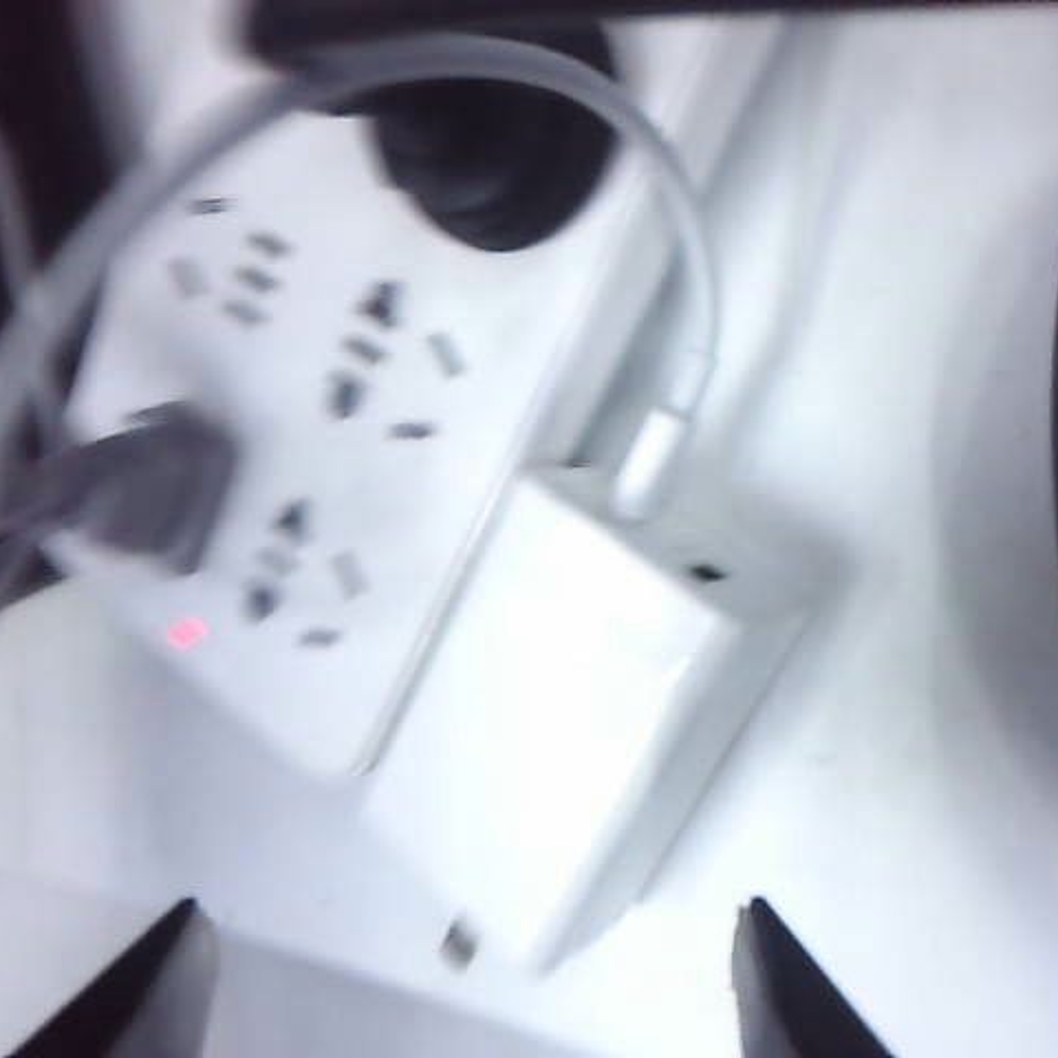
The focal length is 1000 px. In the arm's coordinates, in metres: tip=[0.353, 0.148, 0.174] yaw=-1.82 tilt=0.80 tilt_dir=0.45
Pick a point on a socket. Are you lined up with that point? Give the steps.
Socket: pixel (325, 441)
Spot straight below the gripper: (795, 771)
Gap right in the image ≈ -0.070 m
Gap up in the image ≈ 0.053 m
Image right, in the arm's axes = (cos(yaw), sin(yaw)) = (cos(-1.82), sin(-1.82)) = (-0.247, -0.969)
Image up, in the arm's axes = (-sin(yaw), cos(yaw)) = (0.969, -0.247)
Move = gap right * image right + gap up * image up = -0.070 * (-0.247, -0.969) + 0.053 * (0.969, -0.247) = (0.069, 0.055) m
Target = tip + move = (0.353, 0.148) + (0.069, 0.055) = (0.422, 0.203) m
Distance to move = sqrt(0.069^2 + 0.055^2) = 0.088 m
Lined up (within 0.02 m)? 0.088 >= 0.02, so no
